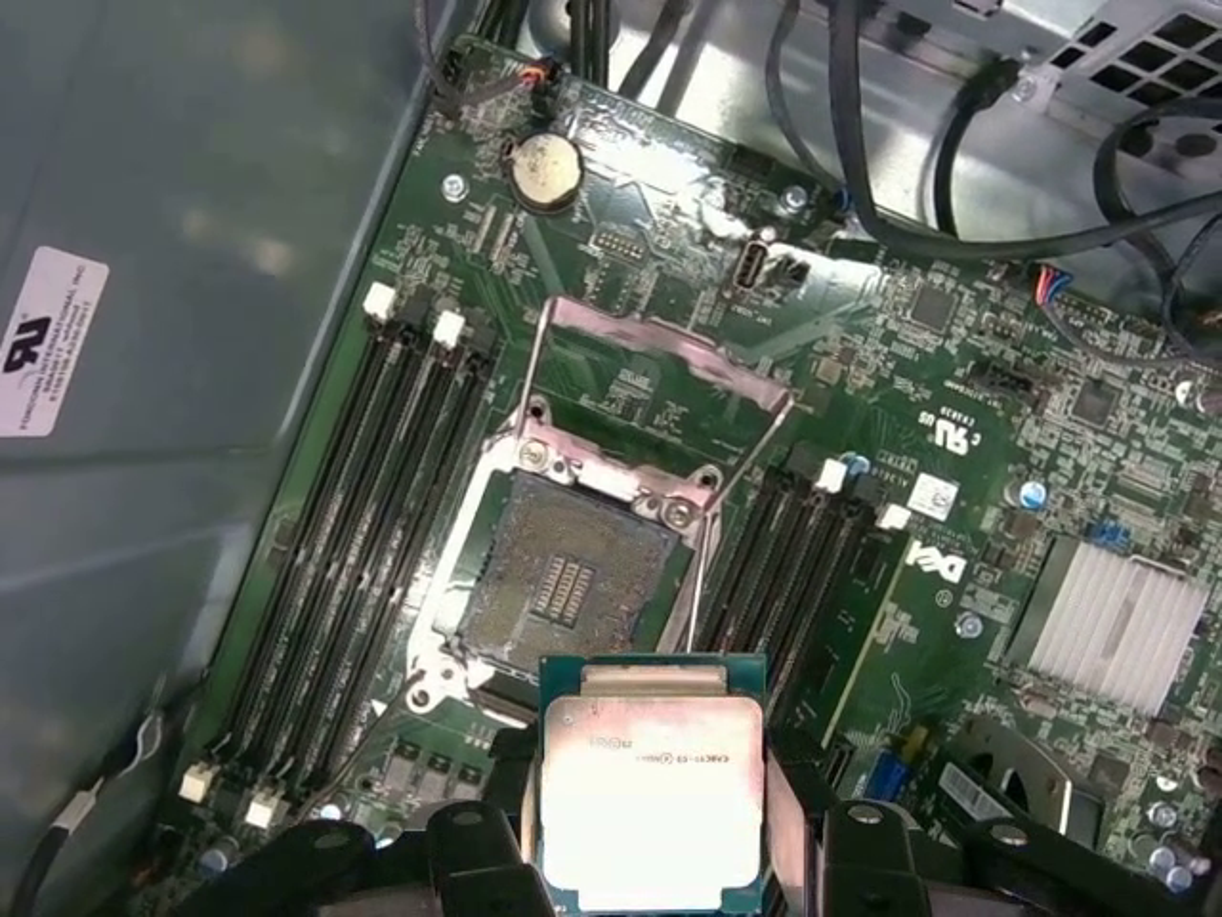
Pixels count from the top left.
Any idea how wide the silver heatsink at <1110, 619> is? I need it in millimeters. 46
